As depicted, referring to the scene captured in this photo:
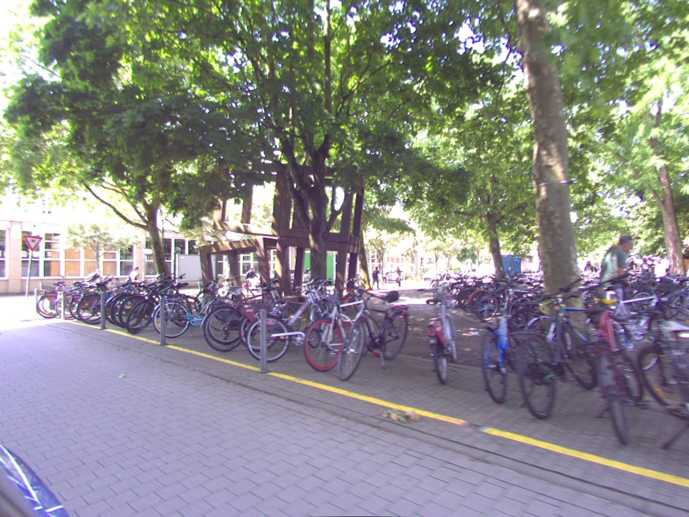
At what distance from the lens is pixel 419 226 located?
3625cm

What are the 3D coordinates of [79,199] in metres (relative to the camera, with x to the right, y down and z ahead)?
(-10.37, -2.25, 17.25)

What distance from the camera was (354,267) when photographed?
1480 centimetres

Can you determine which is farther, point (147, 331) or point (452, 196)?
point (452, 196)

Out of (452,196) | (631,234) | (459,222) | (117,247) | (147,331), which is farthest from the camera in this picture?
(459,222)

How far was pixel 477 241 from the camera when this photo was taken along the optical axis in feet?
151

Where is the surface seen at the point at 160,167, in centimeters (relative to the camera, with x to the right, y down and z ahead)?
(-340, -164, 810)

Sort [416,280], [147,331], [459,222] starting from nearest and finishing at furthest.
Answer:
[147,331] < [459,222] < [416,280]

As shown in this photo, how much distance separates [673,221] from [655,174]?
113 inches

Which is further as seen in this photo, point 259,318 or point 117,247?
point 117,247

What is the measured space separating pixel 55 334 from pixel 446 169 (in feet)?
34.0

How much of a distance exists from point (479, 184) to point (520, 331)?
21.4 ft

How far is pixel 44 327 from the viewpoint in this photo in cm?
1082

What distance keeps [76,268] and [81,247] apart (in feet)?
16.2

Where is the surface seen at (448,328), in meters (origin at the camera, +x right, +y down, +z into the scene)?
(2.27, 1.47, 9.29)

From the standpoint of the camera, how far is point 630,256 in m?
6.62

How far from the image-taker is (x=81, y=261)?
31.1 meters

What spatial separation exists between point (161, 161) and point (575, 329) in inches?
257

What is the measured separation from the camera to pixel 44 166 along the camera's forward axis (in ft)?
43.0

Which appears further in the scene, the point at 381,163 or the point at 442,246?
the point at 442,246

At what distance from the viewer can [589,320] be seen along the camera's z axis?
5.79 m

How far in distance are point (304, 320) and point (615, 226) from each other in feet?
130

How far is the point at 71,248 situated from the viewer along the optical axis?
88.8 ft
